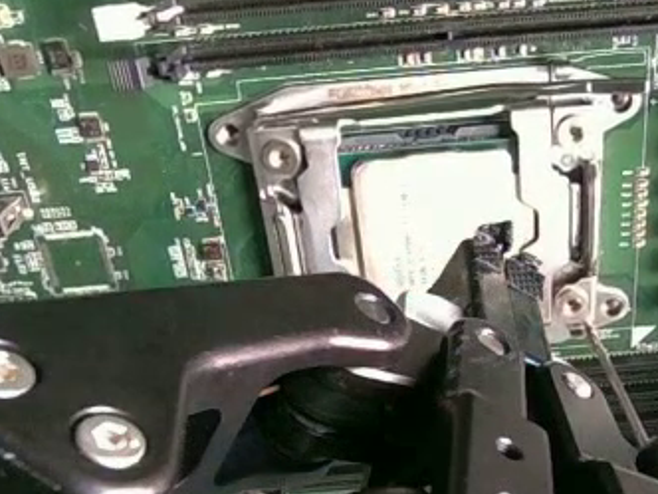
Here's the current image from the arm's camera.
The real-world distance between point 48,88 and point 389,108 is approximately 7.9 centimeters.
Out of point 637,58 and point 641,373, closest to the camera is point 637,58.
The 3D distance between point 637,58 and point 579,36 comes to 1.5 centimeters.
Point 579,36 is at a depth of 17.9 centimeters.
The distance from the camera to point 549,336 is 20.9 centimeters.
